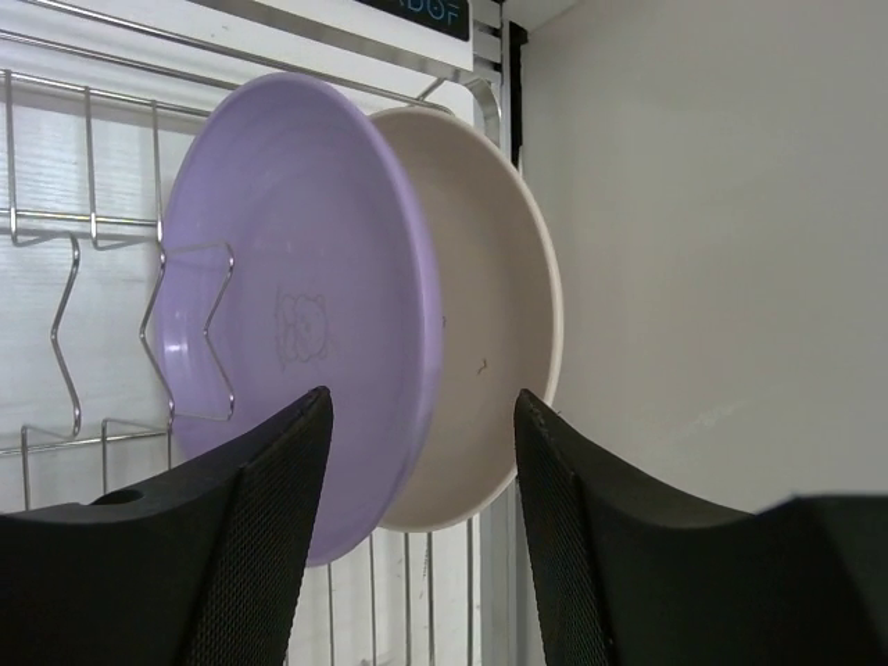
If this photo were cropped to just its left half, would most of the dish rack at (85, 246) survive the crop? yes
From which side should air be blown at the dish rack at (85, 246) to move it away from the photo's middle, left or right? right
